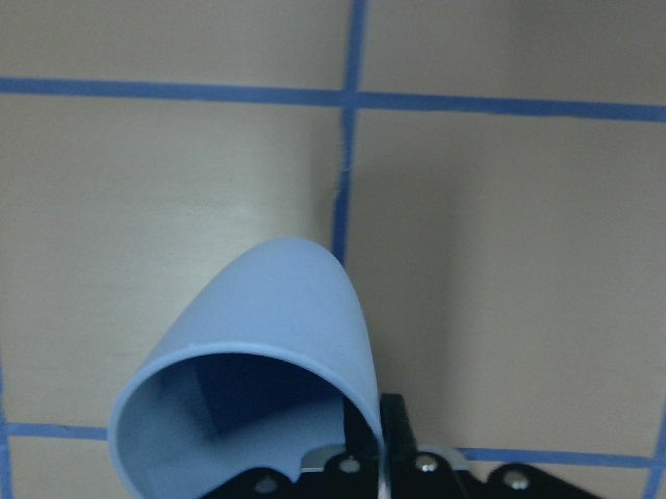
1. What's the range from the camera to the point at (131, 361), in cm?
Approximately 34.3 centimetres.
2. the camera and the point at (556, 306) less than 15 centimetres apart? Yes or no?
No.
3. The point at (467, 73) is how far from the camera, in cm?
Approximately 29.7 centimetres.
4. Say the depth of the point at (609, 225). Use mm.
Approximately 312 millimetres.
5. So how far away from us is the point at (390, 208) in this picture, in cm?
Approximately 31.5 centimetres.
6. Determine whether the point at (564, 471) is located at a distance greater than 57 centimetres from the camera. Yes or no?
No.
